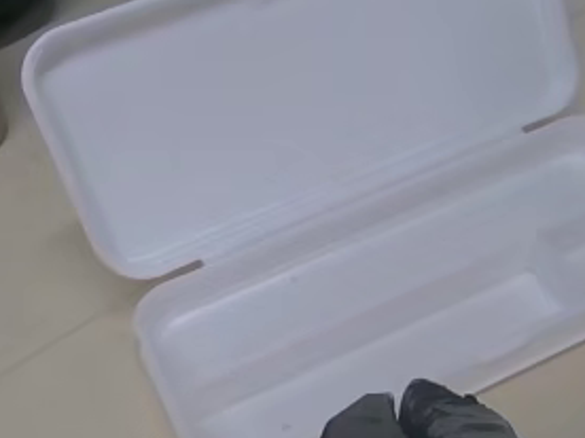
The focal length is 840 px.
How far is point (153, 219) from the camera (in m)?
0.300
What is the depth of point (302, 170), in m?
0.315
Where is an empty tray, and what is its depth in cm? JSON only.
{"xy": [439, 312], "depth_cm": 30.1}
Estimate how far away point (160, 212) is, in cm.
30.0
